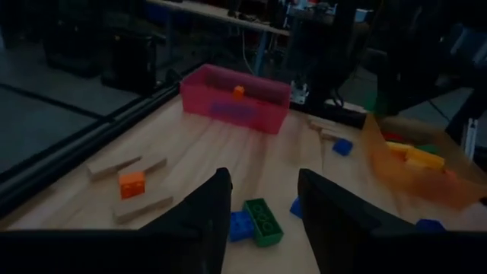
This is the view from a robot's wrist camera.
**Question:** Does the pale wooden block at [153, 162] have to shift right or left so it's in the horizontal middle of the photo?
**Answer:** right

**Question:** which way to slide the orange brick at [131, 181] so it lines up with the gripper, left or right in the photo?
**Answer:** right

